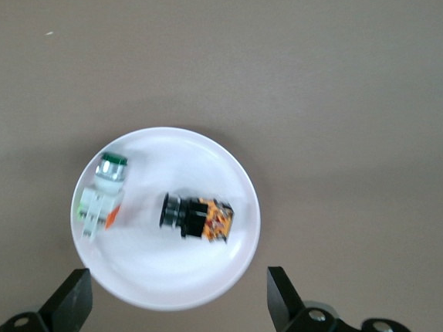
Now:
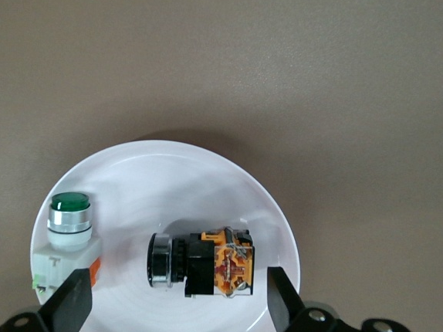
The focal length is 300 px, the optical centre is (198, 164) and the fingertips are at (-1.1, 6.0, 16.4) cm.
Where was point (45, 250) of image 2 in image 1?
[93, 187]
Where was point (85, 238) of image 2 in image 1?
[119, 186]
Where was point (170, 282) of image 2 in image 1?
[175, 226]
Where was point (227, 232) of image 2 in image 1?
[215, 201]
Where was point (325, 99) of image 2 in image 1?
[295, 128]
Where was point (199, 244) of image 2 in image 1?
[198, 204]
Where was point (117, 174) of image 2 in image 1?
[148, 147]
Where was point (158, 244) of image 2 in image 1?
[171, 199]
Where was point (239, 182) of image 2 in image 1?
[230, 170]
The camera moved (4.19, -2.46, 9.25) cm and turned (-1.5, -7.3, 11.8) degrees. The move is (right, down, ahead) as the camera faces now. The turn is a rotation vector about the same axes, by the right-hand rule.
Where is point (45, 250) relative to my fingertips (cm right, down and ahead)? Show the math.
Match in image 1: (93, 187)
Lens distortion: small
Corrected for the turn = (93, 187) rotated by (1.5, 7.3, -11.8) degrees = (140, 195)
Disparity in x = 140 − 45 = 95 px
Pixels from centre = 140 − 198 = -58 px
Depth = (focal length × move right − pixels from centre × move ahead) / disparity = (300 × 4.19 − (-58) × 9.25) / 95 = (1257 − (-536.5)) / 95 = 1793.5 / 95 = 18.9 cm
Right of the camera = (x − centre x) × depth / focal length = (45 − 198) × 18.9 / 300 = -9.6 cm
Down from the camera = (y − centre y) × depth / focal length = (250 − 164) × 18.9 / 300 = 5.4 cm
From the fingertips = (right, down, depth) − fingertips = (-9.6, 5.4, 18.9) − (-1.1, 6.0, 16.4) = (-8.5, -0.6, 2.5) cm
Would the fingertips close on that exact spot? no
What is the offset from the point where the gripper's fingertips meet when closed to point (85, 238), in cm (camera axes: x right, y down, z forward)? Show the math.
Match in image 1: (119, 186)
Lens distortion: small
Corrected for the turn = (119, 186) rotated by (1.5, 7.3, -11.8) degrees = (164, 189)
Disparity in x = 164 − 85 = 79 px
Pixels from centre = 164 − 198 = -34 px
Depth = (focal length × move right − pixels from centre × move ahead) / disparity = (300 × 4.19 − (-34) × 9.25) / 79 = (1257 − (-314.5)) / 79 = 1571.5 / 79 = 19.9 cm
Right of the camera = (x − centre x) × depth / focal length = (85 − 198) × 19.9 / 300 = -7.5 cm
Down from the camera = (y − centre y) × depth / focal length = (238 − 164) × 19.9 / 300 = 4.9 cm
From the fingertips = (right, down, depth) − fingertips = (-7.5, 4.9, 19.9) − (-1.1, 6.0, 16.4) = (-6.4, -1.1, 3.5) cm
Would the fingertips close on that exact spot? no
